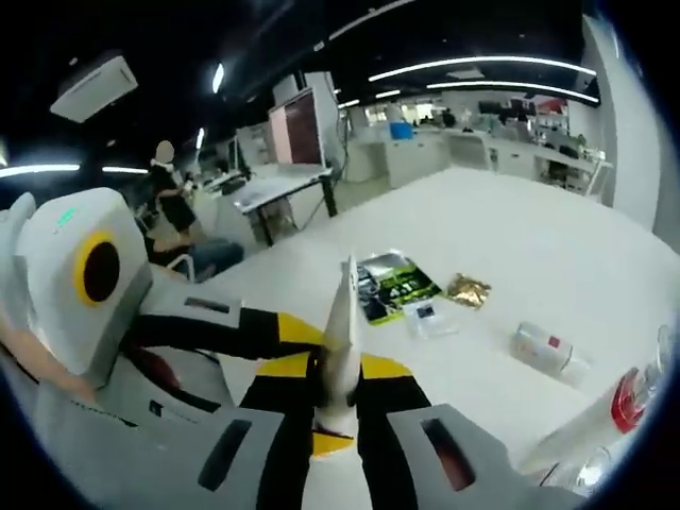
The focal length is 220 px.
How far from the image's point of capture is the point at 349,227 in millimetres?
559

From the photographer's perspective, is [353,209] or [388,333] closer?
[388,333]

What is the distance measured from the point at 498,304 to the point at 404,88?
5482 mm

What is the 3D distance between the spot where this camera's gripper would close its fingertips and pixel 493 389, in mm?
178

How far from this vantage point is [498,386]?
0.528 ft

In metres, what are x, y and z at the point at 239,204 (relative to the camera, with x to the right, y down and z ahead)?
(-0.251, -0.134, 0.536)

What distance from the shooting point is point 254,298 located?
0.388 m

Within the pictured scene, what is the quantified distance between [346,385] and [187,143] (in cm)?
501.9

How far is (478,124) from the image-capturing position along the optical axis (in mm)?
3563

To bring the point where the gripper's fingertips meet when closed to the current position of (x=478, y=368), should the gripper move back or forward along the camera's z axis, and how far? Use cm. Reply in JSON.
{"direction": "forward", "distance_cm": 6.2}

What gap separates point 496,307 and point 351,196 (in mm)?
3108

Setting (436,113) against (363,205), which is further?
(436,113)

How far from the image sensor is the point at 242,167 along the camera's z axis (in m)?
1.300

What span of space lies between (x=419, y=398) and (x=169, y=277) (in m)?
0.145

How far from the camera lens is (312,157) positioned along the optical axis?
1.917 ft

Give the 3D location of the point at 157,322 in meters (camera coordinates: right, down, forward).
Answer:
(-0.098, 0.037, 0.091)

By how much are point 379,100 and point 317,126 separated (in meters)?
5.001

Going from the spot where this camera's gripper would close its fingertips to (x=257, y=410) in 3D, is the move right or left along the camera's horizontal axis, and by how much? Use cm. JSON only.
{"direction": "left", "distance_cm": 3.7}

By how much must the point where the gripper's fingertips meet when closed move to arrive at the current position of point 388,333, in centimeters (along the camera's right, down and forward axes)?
(5.4, 4.2, 14.1)

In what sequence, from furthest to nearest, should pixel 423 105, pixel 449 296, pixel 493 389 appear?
1. pixel 423 105
2. pixel 449 296
3. pixel 493 389

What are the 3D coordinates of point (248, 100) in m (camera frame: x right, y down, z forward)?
(-0.307, -0.542, 0.602)

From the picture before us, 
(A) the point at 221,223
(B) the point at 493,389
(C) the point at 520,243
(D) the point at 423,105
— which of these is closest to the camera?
(B) the point at 493,389

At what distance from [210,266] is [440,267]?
52.64 inches

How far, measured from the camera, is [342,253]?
0.459 metres

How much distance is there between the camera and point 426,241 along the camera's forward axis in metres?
0.431

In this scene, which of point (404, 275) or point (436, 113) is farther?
point (436, 113)

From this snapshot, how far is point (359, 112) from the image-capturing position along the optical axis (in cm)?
441.7
